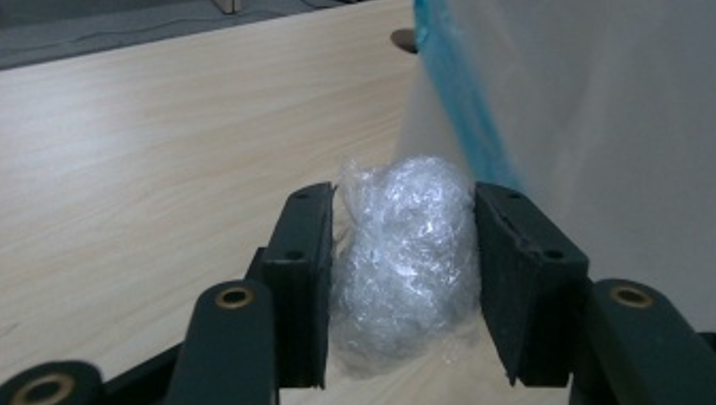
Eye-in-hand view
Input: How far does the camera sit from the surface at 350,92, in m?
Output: The depth is 0.368 m.
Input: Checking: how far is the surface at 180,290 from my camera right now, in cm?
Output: About 23.7 cm from the camera.
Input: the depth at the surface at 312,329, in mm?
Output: About 76 mm.
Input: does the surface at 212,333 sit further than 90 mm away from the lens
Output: nope
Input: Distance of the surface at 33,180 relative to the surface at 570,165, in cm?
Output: 27.9 cm or so.
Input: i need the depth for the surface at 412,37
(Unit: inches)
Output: That's 17.6 in.
